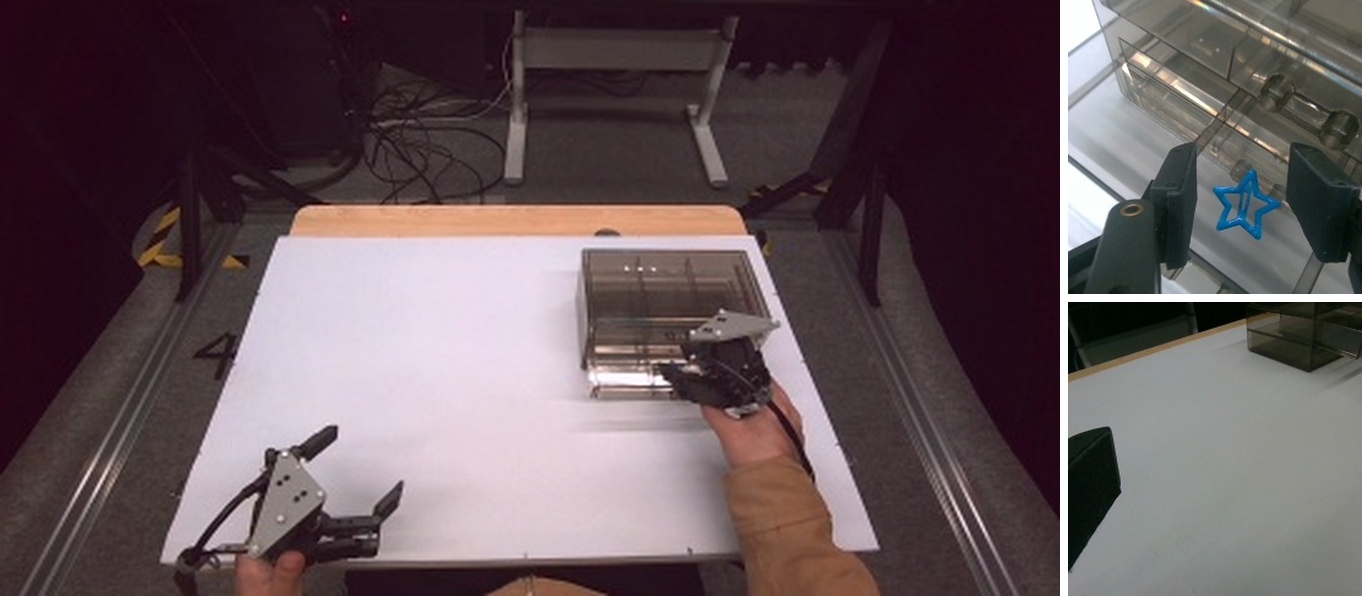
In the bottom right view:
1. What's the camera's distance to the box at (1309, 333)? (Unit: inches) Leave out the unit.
13.1
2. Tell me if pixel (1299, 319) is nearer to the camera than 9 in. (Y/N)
N.
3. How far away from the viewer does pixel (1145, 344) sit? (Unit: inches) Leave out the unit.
52.2
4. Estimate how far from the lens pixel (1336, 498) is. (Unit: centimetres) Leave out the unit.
19.5
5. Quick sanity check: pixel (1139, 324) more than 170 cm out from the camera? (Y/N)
N.
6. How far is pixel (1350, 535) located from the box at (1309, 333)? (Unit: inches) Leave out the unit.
10.4
